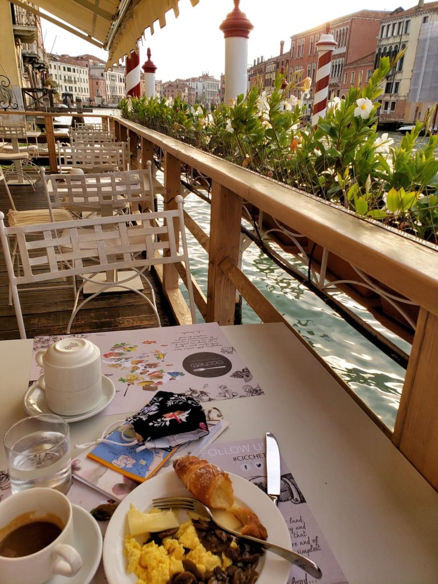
Judging by eye, the white plate at [41, 406] is 0.877 m from the camera.
From the lens, the silver fork at [262, 542] is about 0.644 m away.
Judging by eye, the menu card at [165, 364] is 1.013 m from the camera.
The estimated depth of the croissant at [217, 491] from the camera is 0.700 m.
In this image, the depth of the point at [273, 453] is roughly 0.801 m.
The distance of the menu card at [165, 364] from the croissant at [217, 491] is about 0.341 m.
The extra depth of the point at [426, 61] over the point at [78, 392] is 0.254 m.
The silver fork at [262, 542] lies at a distance from the white plate at [41, 406] of about 0.390 m.
